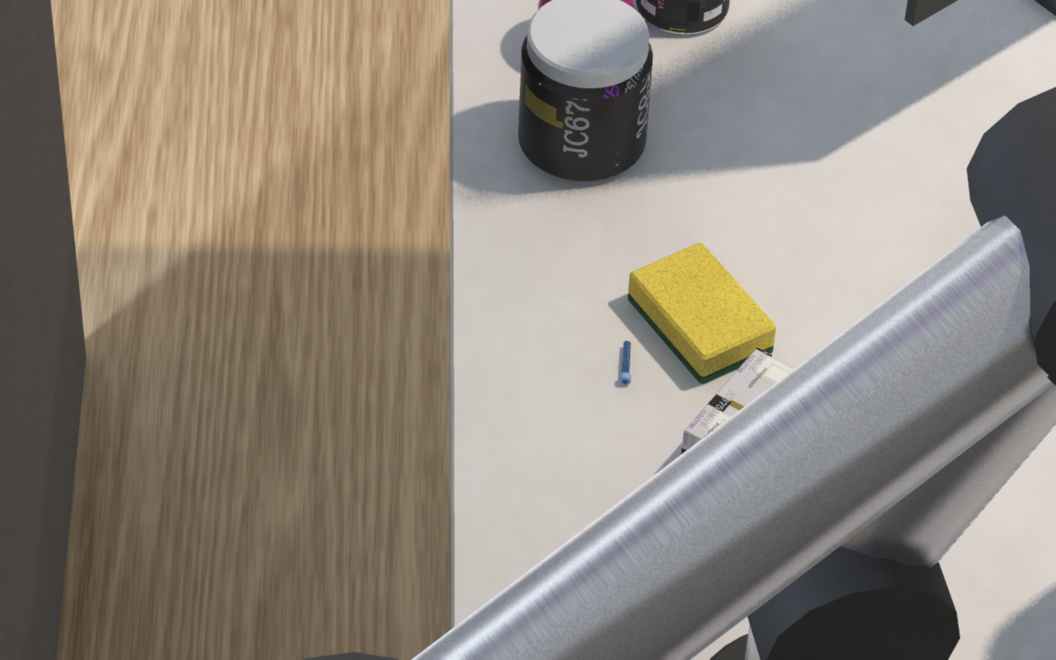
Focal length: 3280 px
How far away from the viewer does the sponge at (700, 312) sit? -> around 6.8 ft
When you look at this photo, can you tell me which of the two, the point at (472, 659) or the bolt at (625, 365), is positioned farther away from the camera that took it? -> the bolt at (625, 365)
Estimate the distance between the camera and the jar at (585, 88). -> around 7.0 ft
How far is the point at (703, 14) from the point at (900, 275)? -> around 0.8 ft
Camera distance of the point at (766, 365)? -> around 6.7 ft
